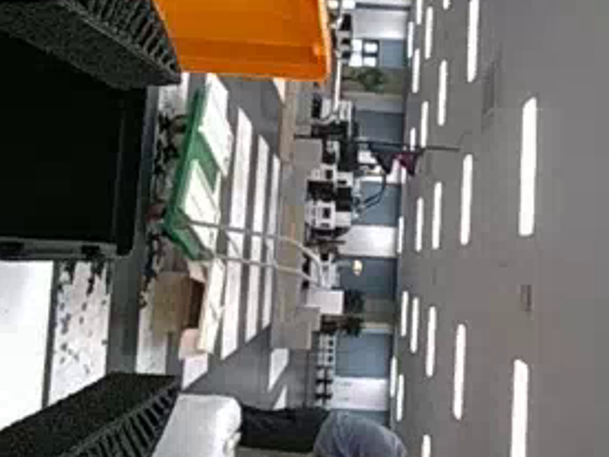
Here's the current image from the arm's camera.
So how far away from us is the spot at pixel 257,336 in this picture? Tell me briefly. 5.90 m, roughly.
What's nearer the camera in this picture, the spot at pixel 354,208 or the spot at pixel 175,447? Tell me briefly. That would be the spot at pixel 175,447.
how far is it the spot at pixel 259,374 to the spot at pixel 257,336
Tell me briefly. They're about 0.58 m apart.
